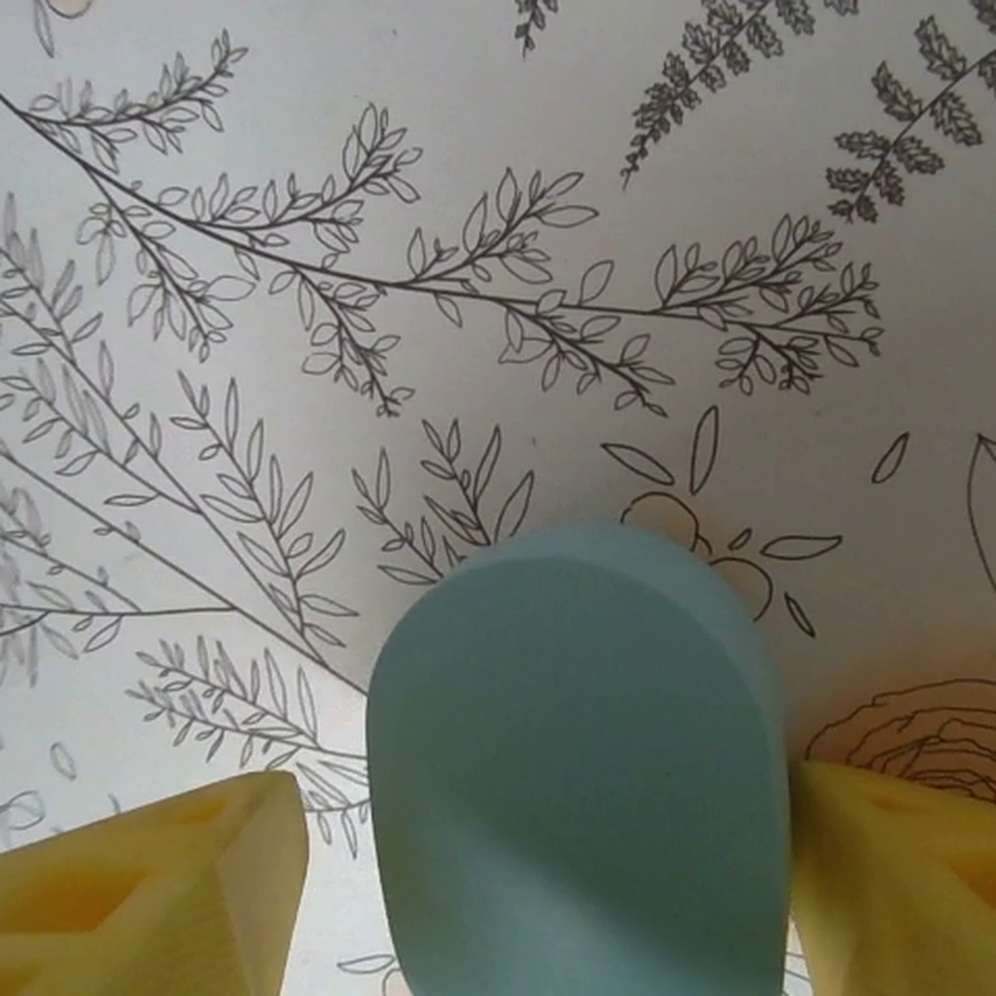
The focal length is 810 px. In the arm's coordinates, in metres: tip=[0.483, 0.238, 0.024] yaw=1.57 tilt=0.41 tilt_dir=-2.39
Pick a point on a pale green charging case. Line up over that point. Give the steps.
Pale green charging case: pixel (577, 762)
Spot straight below the gripper: (545, 806)
Error right in the picture ≈ 0.007 m
Error up in the picture ≈ 0.012 m
Picture right, in the arm's axes = (cos(yaw), sin(yaw)) = (cos(1.57), sin(1.57)) = (0.001, 1.000)
Picture up, in the arm's axes = (-sin(yaw), cos(yaw)) = (-1.000, 0.001)
Move = error right · picture right + error up · picture up = 0.007 · (0.001, 1.000) + 0.012 · (-1.000, 0.001) = (-0.012, 0.007) m
Target = tip + move = (0.483, 0.238) + (-0.012, 0.007) = (0.471, 0.245) m
Distance to move = √((-0.012)² + 0.007²) = 0.014 m
Lined up before the move (within 0.02 m)? 0.014 < 0.02, so yes
